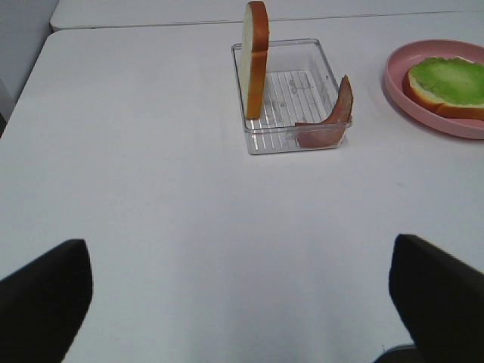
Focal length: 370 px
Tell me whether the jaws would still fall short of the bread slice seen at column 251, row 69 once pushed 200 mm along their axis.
Yes.
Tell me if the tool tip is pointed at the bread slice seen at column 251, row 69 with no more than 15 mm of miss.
No.
